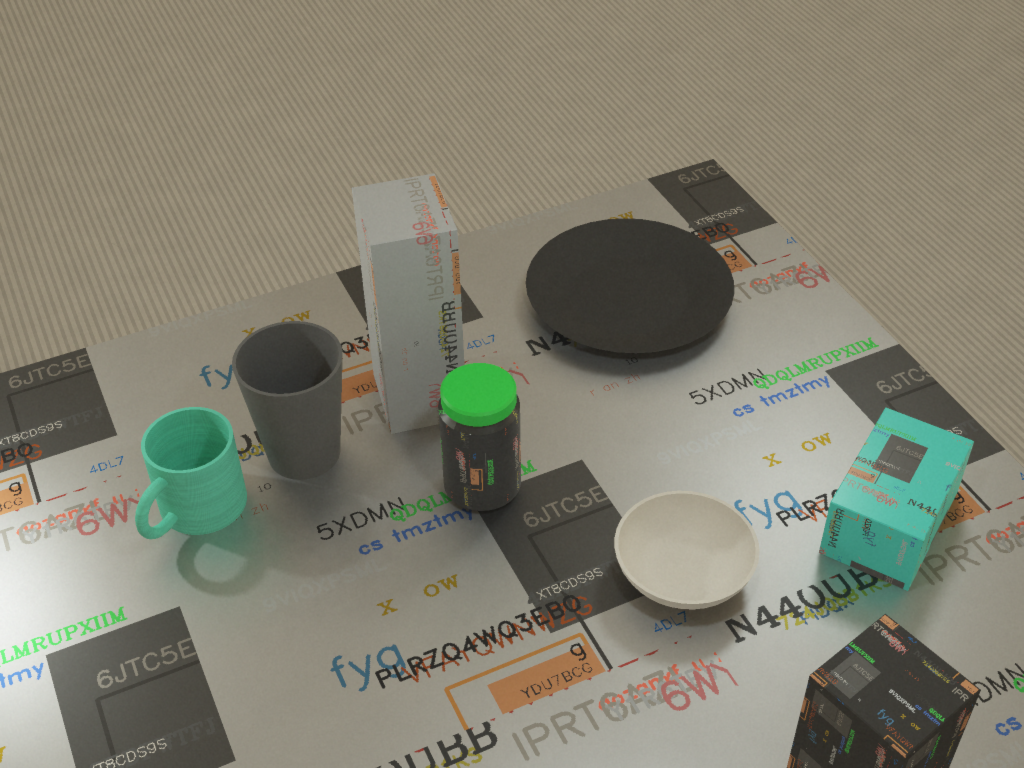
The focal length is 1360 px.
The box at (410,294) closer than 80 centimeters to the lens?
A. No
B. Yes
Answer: A
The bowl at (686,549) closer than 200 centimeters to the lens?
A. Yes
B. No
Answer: A
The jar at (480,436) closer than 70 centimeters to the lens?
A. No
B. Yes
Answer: A
